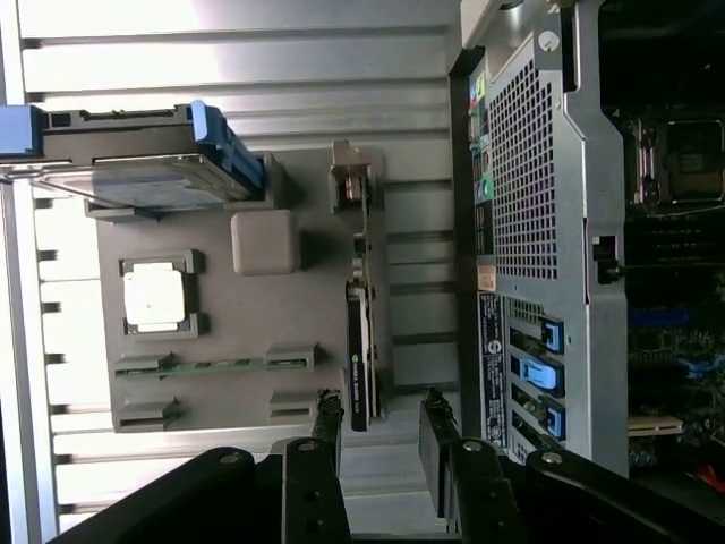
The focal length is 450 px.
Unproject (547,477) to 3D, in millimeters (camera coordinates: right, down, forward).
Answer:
(39, 42, 93)

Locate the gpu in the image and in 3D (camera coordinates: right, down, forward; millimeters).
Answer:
(360, 353), at (0, 46, 274)

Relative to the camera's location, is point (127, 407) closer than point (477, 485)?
No

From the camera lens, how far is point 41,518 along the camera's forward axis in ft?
1.145

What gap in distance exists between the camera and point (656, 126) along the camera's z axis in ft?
1.097

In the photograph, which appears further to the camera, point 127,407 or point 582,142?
point 127,407

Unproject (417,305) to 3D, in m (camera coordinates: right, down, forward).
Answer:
(0.044, 0.022, 0.355)

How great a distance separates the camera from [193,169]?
21.1 centimetres

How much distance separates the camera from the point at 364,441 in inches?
13.99

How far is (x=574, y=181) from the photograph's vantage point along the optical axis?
0.191 m

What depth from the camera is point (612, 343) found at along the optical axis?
186mm

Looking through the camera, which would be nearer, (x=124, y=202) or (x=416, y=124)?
(x=124, y=202)

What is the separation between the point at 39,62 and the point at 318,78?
0.217 m

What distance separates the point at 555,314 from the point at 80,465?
369 mm

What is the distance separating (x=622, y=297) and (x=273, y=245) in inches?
6.00

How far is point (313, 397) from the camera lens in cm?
33.3

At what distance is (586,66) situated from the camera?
0.197 m

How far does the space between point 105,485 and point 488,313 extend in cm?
33.1
